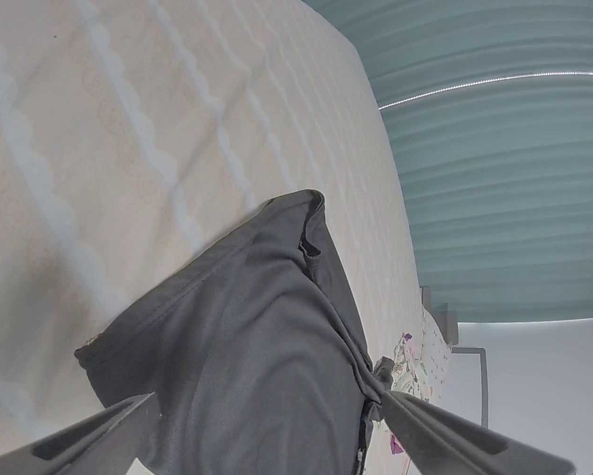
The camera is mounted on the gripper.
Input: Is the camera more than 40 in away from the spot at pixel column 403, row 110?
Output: yes
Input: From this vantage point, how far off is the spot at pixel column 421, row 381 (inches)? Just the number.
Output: 25.0
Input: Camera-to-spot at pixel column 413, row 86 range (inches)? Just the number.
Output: 49.6
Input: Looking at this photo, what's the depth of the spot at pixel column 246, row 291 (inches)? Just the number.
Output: 7.7
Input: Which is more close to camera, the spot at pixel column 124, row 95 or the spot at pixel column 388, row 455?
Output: spot at pixel column 124, row 95
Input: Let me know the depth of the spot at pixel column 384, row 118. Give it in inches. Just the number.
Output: 56.3
